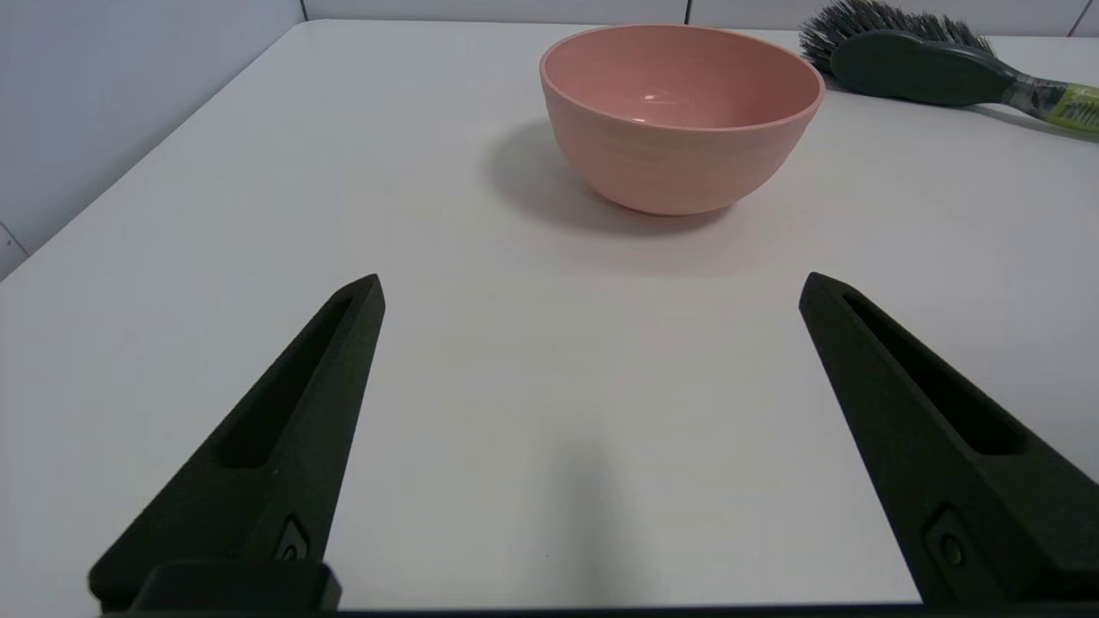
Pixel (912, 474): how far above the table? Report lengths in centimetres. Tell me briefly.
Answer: Relative to the table, the height of pixel (912, 474) is 10.5 cm.
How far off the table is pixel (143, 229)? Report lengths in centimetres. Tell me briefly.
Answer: Relative to the table, the height of pixel (143, 229) is 0.0 cm.
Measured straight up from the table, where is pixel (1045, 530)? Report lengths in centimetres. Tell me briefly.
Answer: Measured up from the table, pixel (1045, 530) is at 11.8 cm.
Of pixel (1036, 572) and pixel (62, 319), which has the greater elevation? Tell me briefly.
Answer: The one that's higher is pixel (1036, 572).
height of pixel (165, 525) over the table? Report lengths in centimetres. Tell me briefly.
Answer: Measured up from the table, pixel (165, 525) is at 11.7 cm.
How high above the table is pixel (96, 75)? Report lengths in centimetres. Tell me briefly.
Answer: Relative to the table, the height of pixel (96, 75) is 5.2 cm.
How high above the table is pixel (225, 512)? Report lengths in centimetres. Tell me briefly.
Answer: Pixel (225, 512) is 11.6 cm above the table.
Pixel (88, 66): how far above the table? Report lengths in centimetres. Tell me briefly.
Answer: Measured up from the table, pixel (88, 66) is at 5.8 cm.
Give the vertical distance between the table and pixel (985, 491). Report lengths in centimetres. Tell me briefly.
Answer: Relative to the table, the height of pixel (985, 491) is 11.6 cm.
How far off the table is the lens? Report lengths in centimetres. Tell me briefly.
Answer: The lens's height over the table is 18.0 cm.
